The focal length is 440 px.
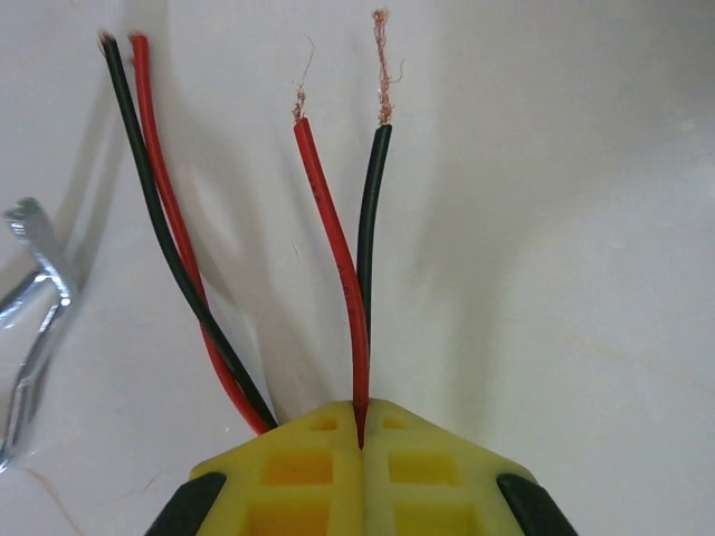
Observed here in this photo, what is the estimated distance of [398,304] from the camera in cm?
10.2

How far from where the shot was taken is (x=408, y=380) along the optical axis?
0.338 ft

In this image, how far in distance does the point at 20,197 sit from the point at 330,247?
8.7 centimetres

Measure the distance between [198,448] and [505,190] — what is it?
101 millimetres

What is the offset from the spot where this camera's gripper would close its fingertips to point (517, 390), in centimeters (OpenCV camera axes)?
(3.5, -0.6, 0.5)

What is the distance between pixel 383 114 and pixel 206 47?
46 millimetres

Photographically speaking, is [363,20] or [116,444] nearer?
[363,20]

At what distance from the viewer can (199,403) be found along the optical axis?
114 millimetres

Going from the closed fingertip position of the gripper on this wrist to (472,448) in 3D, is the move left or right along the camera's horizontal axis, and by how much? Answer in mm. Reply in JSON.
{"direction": "right", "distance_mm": 18}

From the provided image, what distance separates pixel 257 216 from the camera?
0.11 metres

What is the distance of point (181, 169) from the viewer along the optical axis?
10.8cm

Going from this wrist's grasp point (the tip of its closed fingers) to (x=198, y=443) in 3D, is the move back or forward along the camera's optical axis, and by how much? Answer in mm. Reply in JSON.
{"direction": "forward", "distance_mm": 22}

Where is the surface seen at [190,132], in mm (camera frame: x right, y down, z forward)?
(-40, -33, 107)

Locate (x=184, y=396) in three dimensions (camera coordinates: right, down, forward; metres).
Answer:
(-0.045, 0.034, 0.115)

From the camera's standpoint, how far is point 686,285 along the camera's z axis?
0.295 feet

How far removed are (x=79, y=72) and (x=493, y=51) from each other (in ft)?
0.33

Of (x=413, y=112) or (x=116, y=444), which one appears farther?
(x=116, y=444)

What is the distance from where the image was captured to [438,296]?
0.327 feet

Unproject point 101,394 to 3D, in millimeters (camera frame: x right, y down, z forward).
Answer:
(-70, 35, 120)

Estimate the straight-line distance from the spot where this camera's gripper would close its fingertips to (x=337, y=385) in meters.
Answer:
0.01

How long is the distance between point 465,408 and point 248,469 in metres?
0.06

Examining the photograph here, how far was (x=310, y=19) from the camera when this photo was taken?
0.324ft

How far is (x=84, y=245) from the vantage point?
11.6 centimetres

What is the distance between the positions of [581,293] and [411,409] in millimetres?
46
